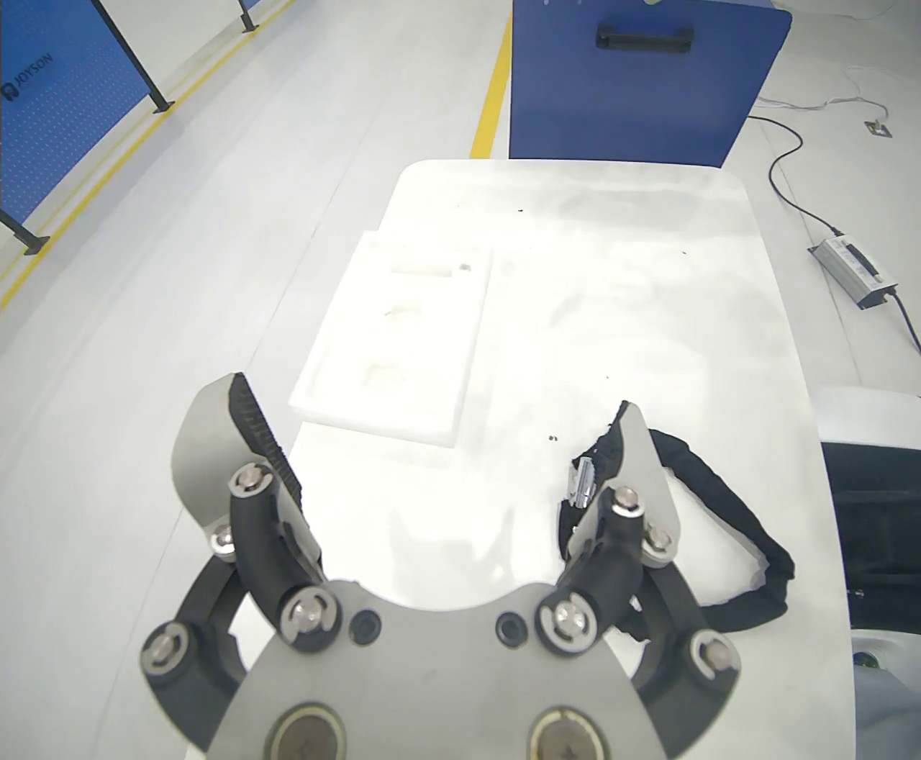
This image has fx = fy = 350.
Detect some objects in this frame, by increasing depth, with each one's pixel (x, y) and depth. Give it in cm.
black fabric strap: [763, 604]; 27.5 cm
white foam tray: [391, 355]; 43.0 cm
blue panel with handle: [666, 81]; 51.5 cm

